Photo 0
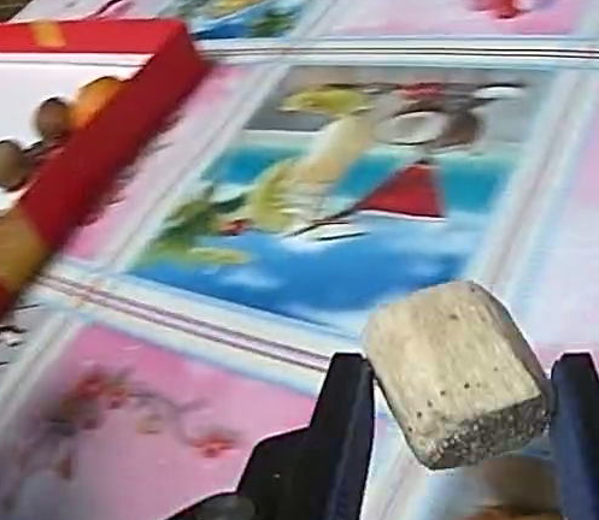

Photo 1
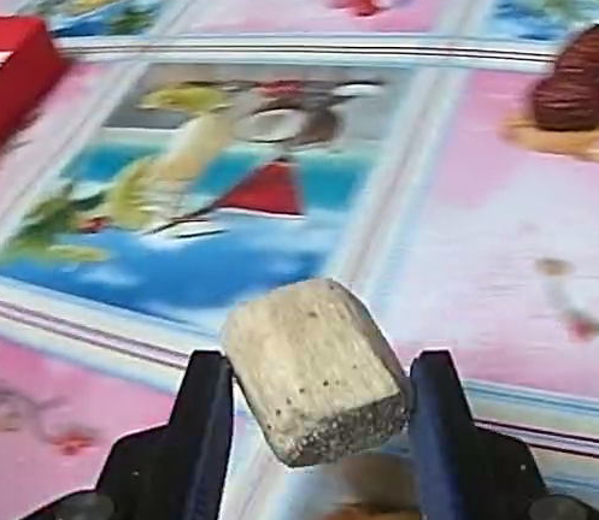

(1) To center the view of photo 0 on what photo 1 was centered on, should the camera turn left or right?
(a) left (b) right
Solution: b
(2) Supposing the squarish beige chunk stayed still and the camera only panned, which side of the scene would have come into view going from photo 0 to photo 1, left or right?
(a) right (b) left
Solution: a
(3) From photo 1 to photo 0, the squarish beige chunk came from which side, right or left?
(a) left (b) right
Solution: a
